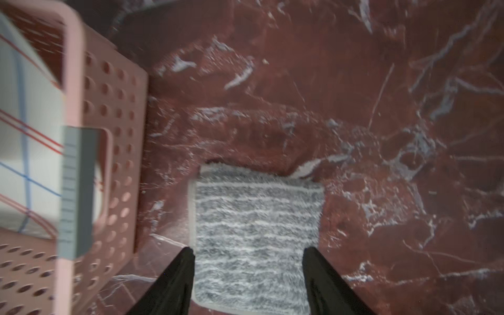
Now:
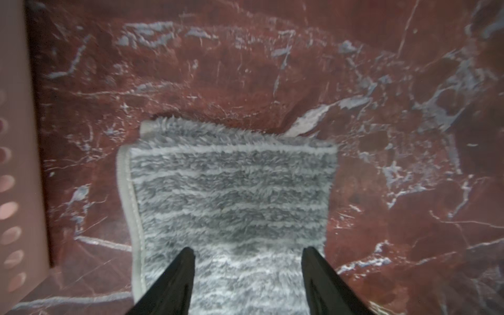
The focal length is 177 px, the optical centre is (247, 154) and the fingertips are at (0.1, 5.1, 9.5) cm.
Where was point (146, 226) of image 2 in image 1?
[199, 230]
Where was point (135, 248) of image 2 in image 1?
[190, 244]
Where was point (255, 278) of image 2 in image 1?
[266, 276]
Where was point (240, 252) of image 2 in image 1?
[257, 254]
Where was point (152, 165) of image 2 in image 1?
[207, 192]
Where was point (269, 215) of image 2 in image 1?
[277, 231]
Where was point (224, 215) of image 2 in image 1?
[247, 228]
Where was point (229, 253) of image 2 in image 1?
[249, 254]
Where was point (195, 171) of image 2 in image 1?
[231, 198]
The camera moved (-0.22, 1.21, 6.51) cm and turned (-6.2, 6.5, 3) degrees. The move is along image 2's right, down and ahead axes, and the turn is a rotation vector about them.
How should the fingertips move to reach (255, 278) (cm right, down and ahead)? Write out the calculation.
Match in image 1: (266, 276)
Lens distortion: small, but non-square pixels can throw off triangulation
Depth ≈ 12.7 cm
Right of the camera ≈ 0.6 cm
Down from the camera ≈ 8.3 cm
From the fingertips = (right, down, depth) - fingertips = (0.6, 8.3, 12.7) - (0.1, 5.1, 9.5) = (0.5, 3.2, 3.2) cm
Is that point where the fingertips would close? no
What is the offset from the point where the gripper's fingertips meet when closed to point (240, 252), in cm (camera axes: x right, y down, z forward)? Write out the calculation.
Match in image 1: (257, 254)
Lens distortion: small, but non-square pixels can throw off triangulation
Depth ≈ 12.4 cm
Right of the camera ≈ -0.5 cm
Down from the camera ≈ 6.3 cm
From the fingertips = (right, down, depth) - fingertips = (-0.5, 6.3, 12.4) - (0.1, 5.1, 9.5) = (-0.6, 1.2, 2.9) cm
Is that point where the fingertips would close? no
